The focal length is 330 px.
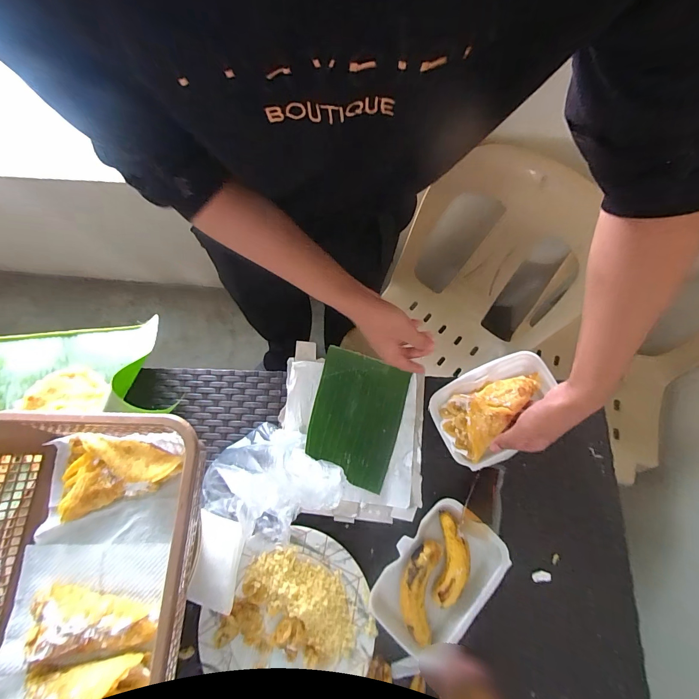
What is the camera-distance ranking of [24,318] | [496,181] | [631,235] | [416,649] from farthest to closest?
1. [24,318]
2. [496,181]
3. [416,649]
4. [631,235]

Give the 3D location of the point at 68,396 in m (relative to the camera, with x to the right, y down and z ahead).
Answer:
(-0.438, 0.073, 0.521)

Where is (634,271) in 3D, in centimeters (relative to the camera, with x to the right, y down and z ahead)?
(26.4, -7.2, 30.9)

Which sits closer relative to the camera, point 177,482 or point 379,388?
point 177,482

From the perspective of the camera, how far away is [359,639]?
16.53 inches

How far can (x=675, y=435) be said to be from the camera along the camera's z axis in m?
0.767

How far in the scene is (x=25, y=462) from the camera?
41.1cm

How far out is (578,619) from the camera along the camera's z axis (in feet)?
1.387

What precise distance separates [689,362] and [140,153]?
3.492 feet

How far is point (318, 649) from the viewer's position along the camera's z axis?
418 mm

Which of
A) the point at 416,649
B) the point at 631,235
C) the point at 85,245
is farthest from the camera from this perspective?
the point at 85,245

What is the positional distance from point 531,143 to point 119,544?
84.0 centimetres

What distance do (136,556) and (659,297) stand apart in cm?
61.8

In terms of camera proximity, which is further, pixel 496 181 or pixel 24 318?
pixel 24 318

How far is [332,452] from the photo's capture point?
488mm

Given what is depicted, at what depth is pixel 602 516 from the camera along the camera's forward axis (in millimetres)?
459

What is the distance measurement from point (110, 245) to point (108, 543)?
1348 mm

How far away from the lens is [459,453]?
0.469 metres

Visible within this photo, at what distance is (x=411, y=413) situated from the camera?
19.90 inches

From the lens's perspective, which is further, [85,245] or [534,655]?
[85,245]

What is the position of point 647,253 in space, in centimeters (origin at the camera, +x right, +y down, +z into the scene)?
(26.8, -8.6, 30.1)

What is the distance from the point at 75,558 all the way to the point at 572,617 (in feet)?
2.011

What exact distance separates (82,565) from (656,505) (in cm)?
111.5
